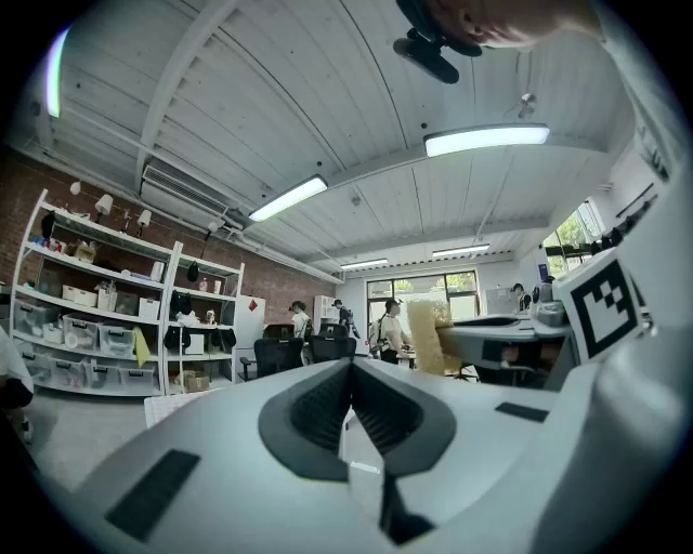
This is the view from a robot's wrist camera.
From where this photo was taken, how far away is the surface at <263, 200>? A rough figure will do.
Roughly 216 centimeters.
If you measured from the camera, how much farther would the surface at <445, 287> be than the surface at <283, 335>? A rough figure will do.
Roughly 274 centimeters.
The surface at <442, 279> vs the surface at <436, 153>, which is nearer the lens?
The surface at <436, 153>.
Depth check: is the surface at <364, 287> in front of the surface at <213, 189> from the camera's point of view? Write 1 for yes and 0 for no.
0
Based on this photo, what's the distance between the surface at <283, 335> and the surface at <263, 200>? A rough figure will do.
Roughly 196 centimeters.
